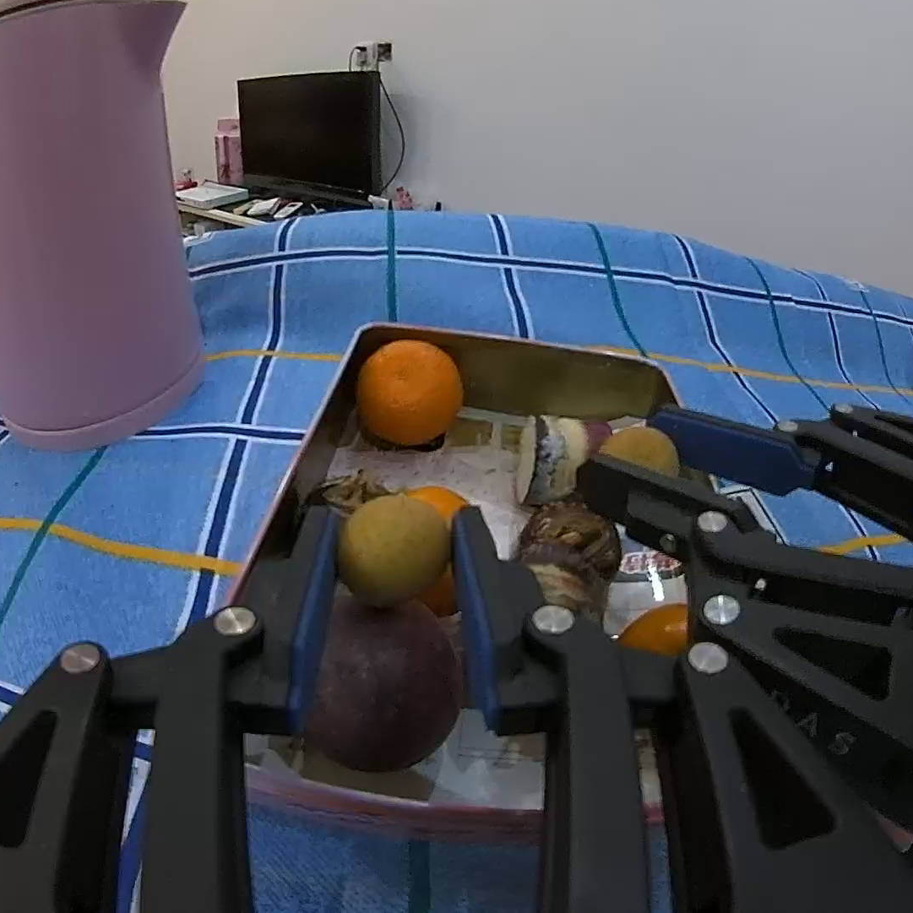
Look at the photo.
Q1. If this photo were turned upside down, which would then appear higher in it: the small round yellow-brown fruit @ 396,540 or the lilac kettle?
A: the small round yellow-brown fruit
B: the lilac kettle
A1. A

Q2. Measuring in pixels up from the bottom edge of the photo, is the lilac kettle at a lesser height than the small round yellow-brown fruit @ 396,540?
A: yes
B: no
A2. B

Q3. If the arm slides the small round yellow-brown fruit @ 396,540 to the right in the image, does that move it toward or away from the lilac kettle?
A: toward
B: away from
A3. B

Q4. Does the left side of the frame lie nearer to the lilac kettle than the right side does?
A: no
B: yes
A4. B

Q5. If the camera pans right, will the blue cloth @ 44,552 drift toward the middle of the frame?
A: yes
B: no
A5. B

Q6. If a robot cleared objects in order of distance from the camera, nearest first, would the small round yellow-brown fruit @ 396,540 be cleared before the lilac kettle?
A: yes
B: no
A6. A

